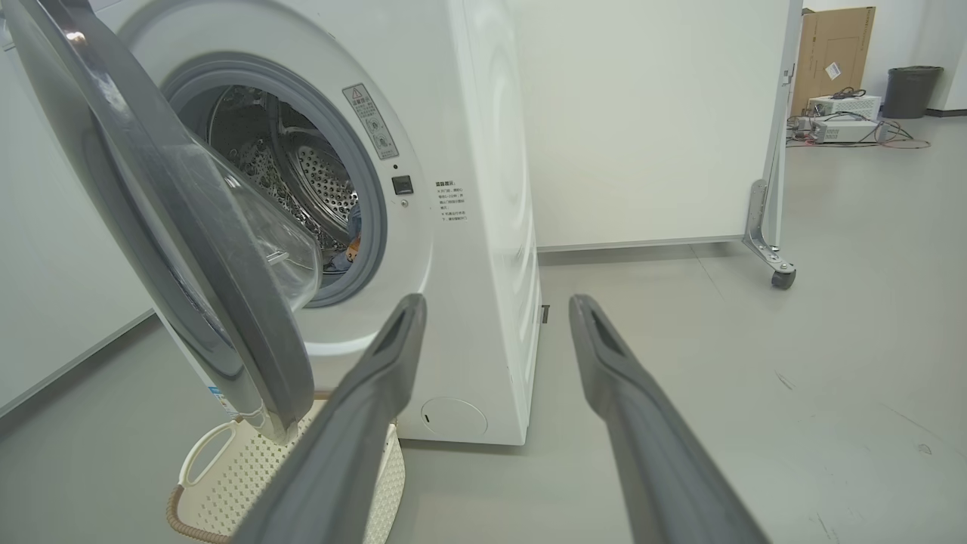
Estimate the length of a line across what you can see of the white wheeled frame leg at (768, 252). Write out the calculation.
Physical size ≈ 24.6 cm
Endpoints: (750, 196), (780, 288)
Apparent size = √((780 − 750)² + (288 − 196)²) = 97 px
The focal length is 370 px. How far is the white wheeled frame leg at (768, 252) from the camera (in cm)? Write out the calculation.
Depth = focal length × physical size / apparent size = 370 × 24.6 / 97 = 93.8 cm
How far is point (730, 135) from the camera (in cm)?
86.7
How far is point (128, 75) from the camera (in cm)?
20.2
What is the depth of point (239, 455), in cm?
58.3
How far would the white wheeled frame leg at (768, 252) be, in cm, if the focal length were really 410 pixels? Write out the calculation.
Depth = focal length × physical size / apparent size = 410 × 24.6 / 97 = 104.0 cm
